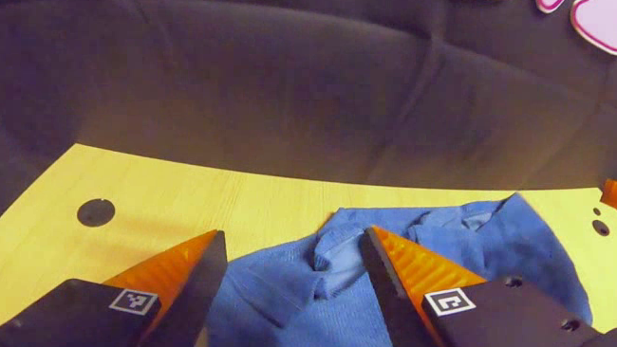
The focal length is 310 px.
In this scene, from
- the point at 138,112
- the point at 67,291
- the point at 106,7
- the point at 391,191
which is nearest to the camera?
the point at 67,291

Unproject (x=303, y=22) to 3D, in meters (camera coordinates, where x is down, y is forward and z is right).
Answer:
(-0.167, 0.261, -0.004)

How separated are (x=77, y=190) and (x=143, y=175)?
11.7cm

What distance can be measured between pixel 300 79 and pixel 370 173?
0.688ft

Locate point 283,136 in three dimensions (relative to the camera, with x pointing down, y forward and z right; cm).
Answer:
(-5.3, 38.6, -3.2)

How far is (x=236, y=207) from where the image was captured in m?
0.412

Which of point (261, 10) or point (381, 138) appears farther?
point (381, 138)

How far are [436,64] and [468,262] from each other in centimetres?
29.8

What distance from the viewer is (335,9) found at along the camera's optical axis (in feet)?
0.816

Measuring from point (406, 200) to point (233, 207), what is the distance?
0.851ft

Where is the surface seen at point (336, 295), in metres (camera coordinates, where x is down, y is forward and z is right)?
(0.157, 0.315, 0.032)

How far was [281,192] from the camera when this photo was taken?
0.444 meters

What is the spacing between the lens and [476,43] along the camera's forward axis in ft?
0.899

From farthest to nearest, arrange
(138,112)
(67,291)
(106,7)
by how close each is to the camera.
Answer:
(138,112)
(106,7)
(67,291)

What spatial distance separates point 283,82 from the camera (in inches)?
12.46

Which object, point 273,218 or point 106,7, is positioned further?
point 273,218

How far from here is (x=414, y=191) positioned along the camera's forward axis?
1.548ft

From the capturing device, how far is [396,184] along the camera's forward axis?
1.550ft

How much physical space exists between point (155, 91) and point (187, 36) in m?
0.094

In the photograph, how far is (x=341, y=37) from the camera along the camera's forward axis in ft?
0.904

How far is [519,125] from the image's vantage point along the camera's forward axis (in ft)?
1.166

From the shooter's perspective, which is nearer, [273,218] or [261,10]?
[261,10]

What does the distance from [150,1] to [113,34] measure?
0.214 feet
